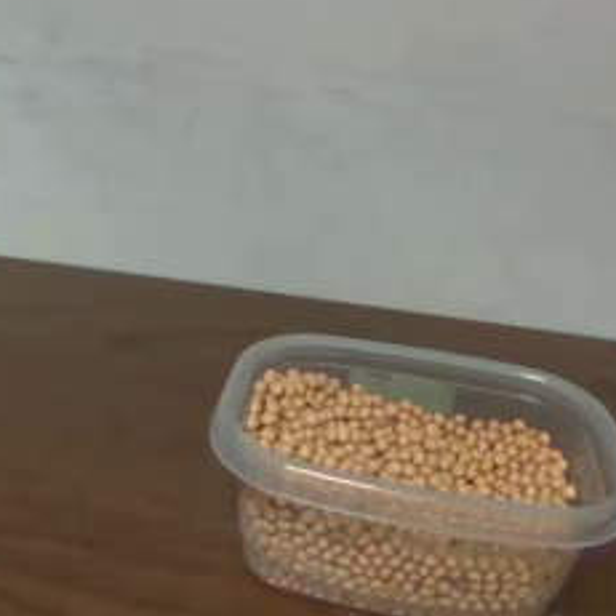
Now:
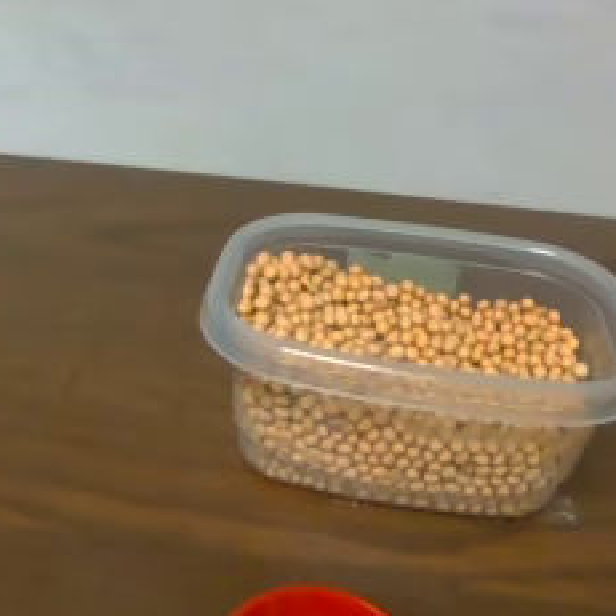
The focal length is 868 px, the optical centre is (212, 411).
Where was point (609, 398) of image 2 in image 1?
[595, 523]
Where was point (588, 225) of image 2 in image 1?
[578, 344]
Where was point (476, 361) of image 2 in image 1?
[470, 479]
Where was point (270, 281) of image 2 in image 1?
[276, 397]
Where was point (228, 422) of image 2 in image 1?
[233, 531]
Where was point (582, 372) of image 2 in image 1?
[571, 493]
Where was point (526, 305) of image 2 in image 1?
[518, 426]
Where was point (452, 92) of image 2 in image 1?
[449, 217]
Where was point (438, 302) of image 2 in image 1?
[435, 421]
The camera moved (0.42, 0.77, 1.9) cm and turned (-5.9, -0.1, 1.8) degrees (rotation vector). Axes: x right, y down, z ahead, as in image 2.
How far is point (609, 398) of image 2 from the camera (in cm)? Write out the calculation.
Match in image 1: (595, 523)
Lens distortion: small
Corrected for the turn = (595, 523) rotated by (5.9, 0.1, -1.8) degrees = (596, 421)
Shift in y = 421 - 398 = 23 px
Pixels from centre = 421 - 411 = 10 px
Depth = (focal length * move down - pixels from centre * move ahead) / shift = (868 * 0.77 - 10 * 1.9) / 23 = (668.36 - 19) / 23 = 649.36 / 23 = 28.2 cm
